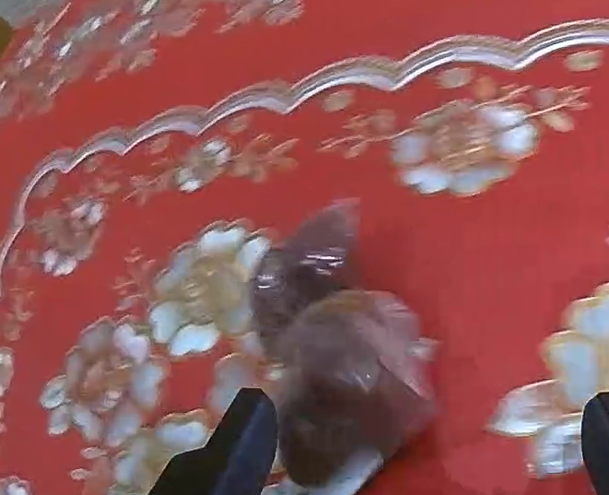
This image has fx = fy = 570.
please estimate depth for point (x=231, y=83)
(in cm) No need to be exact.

Relative to the camera, point (x=231, y=83) sits at a depth of 27 cm.

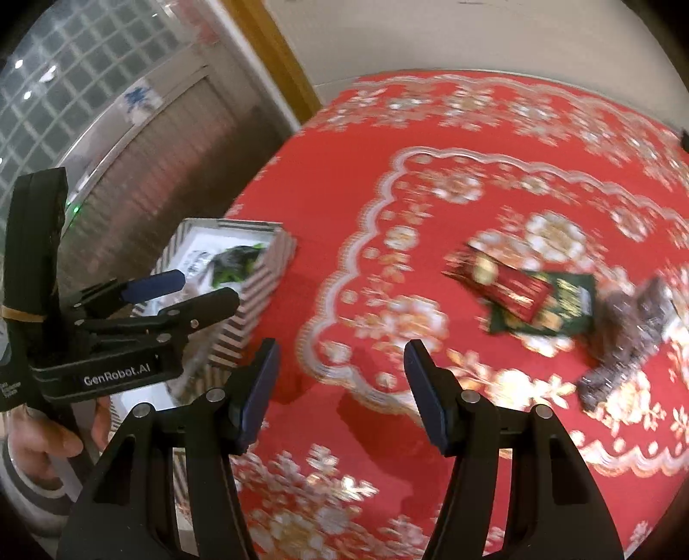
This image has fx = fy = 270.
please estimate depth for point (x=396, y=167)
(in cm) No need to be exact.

Relative to the camera, point (x=396, y=167) sits at a depth of 28 cm.

